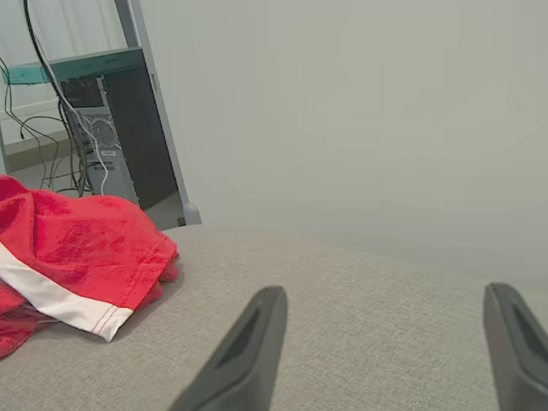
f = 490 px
Query: Is the spot at (327, 195) farther from the camera than the spot at (517, 190)?
Result: Yes.
Query: Which is further off, the spot at (149, 95) or the spot at (369, 4)?
Result: The spot at (149, 95).
Query: Has the spot at (27, 171) got more than 1100mm of space between it and the camera?
Result: Yes.
Query: Are the camera and the spot at (452, 151) separated by more than 500mm?
Result: Yes.
